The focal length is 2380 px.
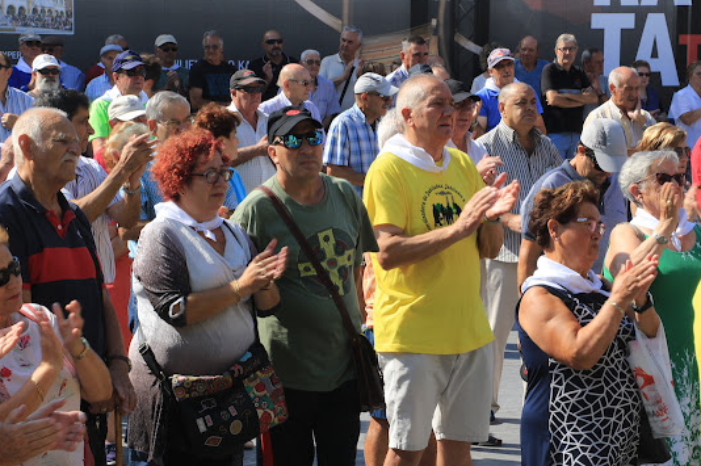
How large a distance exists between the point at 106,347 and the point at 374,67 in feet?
49.7

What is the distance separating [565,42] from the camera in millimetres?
24701

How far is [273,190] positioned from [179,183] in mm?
712

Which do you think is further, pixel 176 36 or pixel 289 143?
pixel 176 36

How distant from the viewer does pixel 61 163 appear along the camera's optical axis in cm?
910

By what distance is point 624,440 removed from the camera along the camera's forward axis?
8.50 meters

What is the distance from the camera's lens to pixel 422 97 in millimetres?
10587

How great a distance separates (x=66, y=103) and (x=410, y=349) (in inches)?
134

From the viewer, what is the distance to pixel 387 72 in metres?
28.9

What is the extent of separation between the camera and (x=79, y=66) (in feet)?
91.6

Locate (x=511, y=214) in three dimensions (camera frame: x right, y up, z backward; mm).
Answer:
(942, 108, -13927)

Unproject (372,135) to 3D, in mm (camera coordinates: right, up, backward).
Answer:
(150, 672, -16455)

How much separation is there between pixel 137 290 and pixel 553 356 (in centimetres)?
175

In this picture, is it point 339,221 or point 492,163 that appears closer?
point 339,221

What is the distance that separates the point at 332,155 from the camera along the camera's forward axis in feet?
53.6

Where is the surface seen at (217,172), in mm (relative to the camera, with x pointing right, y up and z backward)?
(-517, 235, -9237)

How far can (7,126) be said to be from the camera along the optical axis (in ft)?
56.0

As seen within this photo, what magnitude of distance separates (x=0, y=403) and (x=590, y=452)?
2.20 metres

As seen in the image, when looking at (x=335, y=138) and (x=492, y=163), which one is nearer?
(x=492, y=163)

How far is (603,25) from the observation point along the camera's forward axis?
29.4 meters

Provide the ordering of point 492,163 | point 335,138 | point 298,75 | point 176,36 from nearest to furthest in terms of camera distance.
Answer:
point 492,163, point 335,138, point 298,75, point 176,36

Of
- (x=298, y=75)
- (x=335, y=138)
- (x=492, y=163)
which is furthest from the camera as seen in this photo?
(x=298, y=75)

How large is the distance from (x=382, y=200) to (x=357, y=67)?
16.5m
